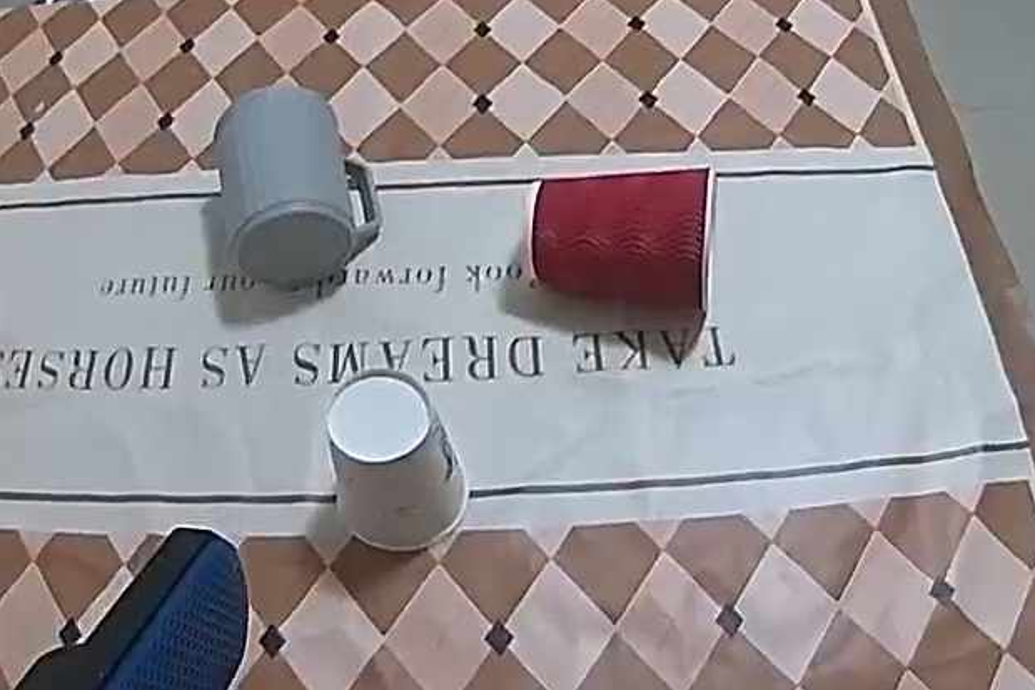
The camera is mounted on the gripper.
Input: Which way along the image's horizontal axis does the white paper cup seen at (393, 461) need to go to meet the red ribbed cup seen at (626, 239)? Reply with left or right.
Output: Right.
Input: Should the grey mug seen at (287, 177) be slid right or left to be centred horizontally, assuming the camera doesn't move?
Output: Right.
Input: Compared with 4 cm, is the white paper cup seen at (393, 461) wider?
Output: Yes.
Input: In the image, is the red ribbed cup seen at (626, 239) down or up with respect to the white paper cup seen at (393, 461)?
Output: Up.
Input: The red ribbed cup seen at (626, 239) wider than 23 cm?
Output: No.
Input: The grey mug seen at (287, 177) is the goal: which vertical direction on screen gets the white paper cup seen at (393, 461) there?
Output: Up.
